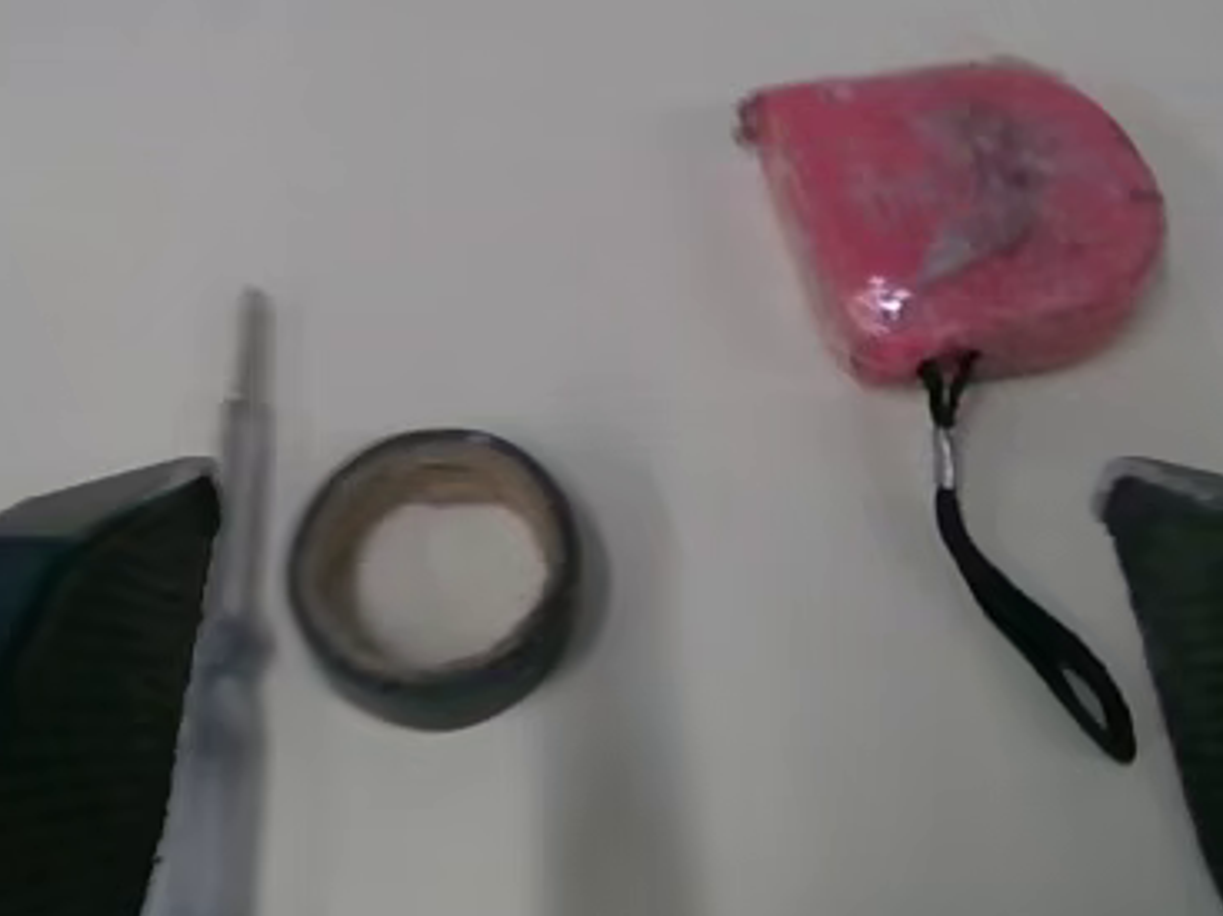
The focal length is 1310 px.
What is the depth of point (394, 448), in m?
0.198
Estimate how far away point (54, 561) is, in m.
0.073
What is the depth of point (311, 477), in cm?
20.5
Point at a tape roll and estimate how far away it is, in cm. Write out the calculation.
Location: (421, 467)
Opposite edges: (434, 431), (434, 727)
Apparent size = 727 - 431 = 296 px
True size ≈ 4.5 cm
Distance = focal length × true size / apparent size = 1310 × 4.5 / 296 = 19.9 cm
